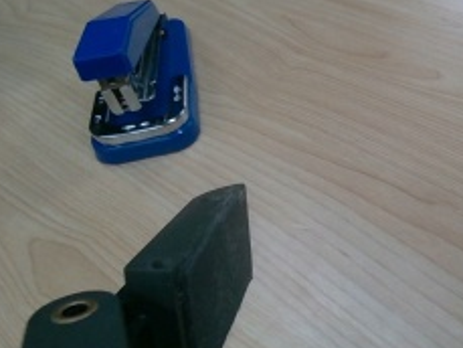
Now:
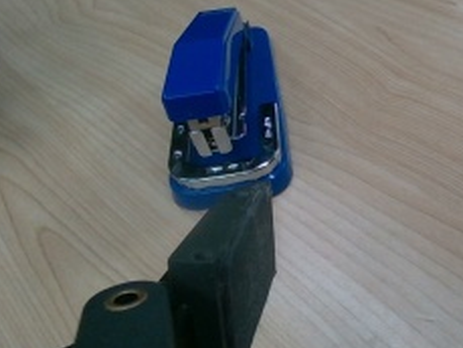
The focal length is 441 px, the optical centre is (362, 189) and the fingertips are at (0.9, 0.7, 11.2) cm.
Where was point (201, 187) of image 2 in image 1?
[119, 143]
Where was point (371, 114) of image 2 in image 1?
[271, 83]
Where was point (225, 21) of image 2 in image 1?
[137, 7]
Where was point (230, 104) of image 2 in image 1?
[138, 70]
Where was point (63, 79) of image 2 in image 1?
out of view
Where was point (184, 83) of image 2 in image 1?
[93, 49]
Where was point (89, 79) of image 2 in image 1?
[23, 70]
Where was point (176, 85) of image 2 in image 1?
[86, 51]
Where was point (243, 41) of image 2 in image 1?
[159, 28]
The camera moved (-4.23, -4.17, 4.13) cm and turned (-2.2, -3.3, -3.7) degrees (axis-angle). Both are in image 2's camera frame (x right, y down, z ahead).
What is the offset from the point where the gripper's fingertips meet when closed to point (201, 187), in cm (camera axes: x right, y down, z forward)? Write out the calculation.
In image 1: (119, 143)
Lens distortion: small
Without the rotation = (119, 143) rotated by (2.2, 3.3, 3.7) degrees = (154, 113)
Parallax in y = 113 − 187 = -74 px
Pixels from centre = 113 − 189 = -76 px
Depth = (focal length × move down − pixels from centre × move ahead) ÷ parallax = (441 × (-4.17) − (-76) × 4.13) ÷ (-74) = (-1838.97 − (-313.88)) ÷ (-74) = -1525.09 ÷ (-74) = 20.6 cm
Right of the camera = (x − centre x) × depth ÷ focal length = (201 − 362) × 20.6 ÷ 441 = -7.5 cm
Down from the camera = (y − centre y) × depth ÷ focal length = (187 − 189) × 20.6 ÷ 441 = -0.1 cm
Offset = (right, down, depth) − fingertips = (-7.5, -0.1, 20.6) − (0.9, 0.7, 11.2) = (-8.4, -0.8, 9.4) cm
Between the fingers? no
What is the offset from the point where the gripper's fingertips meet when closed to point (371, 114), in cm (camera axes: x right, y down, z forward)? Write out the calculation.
In image 1: (271, 83)
Lens distortion: small
Without the rotation = (271, 83) rotated by (2.2, 3.3, 3.7) degrees = (304, 61)
Parallax in x = 304 − 371 = -67 px
Pixels from centre = 304 − 362 = -58 px
Depth = (focal length × move right − pixels from centre × move ahead) ÷ parallax = (441 × (-4.23) − (-58) × 4.13) ÷ (-67) = (-1865.43 − (-239.54)) ÷ (-67) = -1625.89 ÷ (-67) = 24.3 cm
Right of the camera = (x − centre x) × depth ÷ focal length = (371 − 362) × 24.3 ÷ 441 = 0.5 cm
Down from the camera = (y − centre y) × depth ÷ focal length = (114 − 189) × 24.3 ÷ 441 = -4.1 cm
Offset = (right, down, depth) − fingertips = (0.5, -4.1, 24.3) − (0.9, 0.7, 11.2) = (-0.4, -4.8, 13.1) cm
Between the fingers? no
